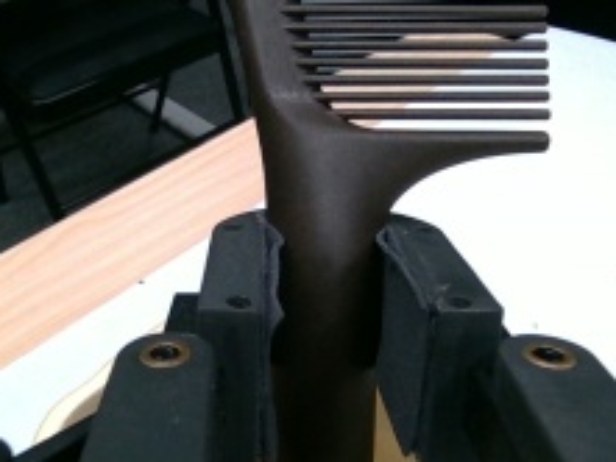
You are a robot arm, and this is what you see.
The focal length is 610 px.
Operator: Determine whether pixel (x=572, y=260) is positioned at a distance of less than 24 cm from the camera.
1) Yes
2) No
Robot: 2)
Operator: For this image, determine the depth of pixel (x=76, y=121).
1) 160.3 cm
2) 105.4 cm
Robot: 1)
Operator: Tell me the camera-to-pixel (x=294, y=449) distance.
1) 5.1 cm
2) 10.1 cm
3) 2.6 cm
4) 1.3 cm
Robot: 2)
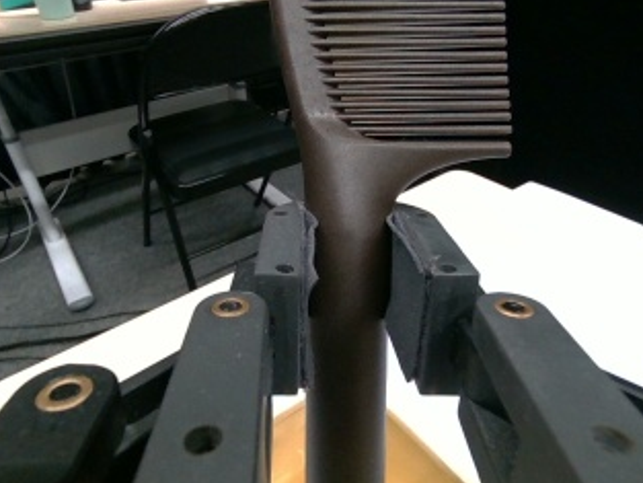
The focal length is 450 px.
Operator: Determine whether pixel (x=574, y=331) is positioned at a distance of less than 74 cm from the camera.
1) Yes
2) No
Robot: 1)
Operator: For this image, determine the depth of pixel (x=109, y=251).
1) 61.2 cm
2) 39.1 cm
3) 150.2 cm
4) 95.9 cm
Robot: 3)
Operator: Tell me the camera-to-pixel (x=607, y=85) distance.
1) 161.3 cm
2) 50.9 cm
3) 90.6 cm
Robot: 3)
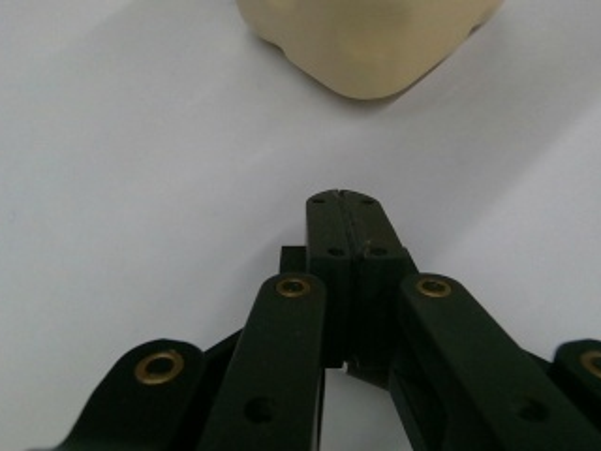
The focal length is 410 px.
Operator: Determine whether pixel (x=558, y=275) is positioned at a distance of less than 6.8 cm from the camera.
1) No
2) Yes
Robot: 1)
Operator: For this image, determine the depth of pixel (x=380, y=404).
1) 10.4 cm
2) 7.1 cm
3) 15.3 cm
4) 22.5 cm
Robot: 1)
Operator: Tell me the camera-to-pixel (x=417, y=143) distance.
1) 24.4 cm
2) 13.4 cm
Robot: 2)
